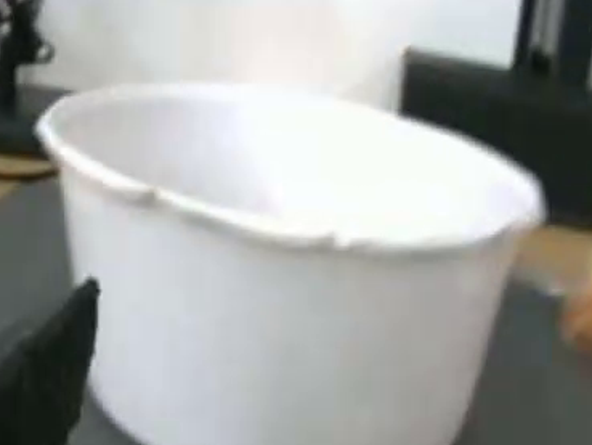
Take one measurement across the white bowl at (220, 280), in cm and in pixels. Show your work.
Real size ~ 17.6 cm
Edge pixels: (71, 257), (491, 324)
Size in the image = sqrt((491 - 71)**2 + (324 - 257)**2) = 425 px
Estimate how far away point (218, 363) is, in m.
0.288
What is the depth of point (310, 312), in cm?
27.7
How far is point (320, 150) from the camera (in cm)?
46.0
